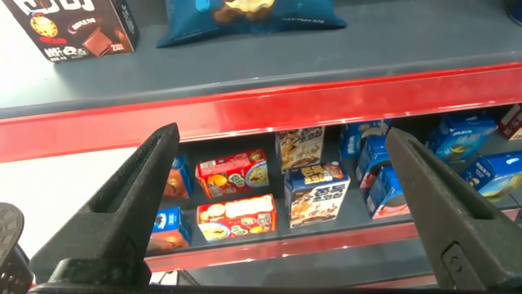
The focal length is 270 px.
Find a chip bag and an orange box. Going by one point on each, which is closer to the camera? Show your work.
Chip bag: at (204, 20), depth ≈ 25.8 cm
Orange box: at (240, 217), depth ≈ 52.6 cm
Compare the depths: 25.8 < 52.6
Closer to the camera: chip bag
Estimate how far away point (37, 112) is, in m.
0.247
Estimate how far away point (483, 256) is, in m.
0.070
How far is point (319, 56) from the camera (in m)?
0.264
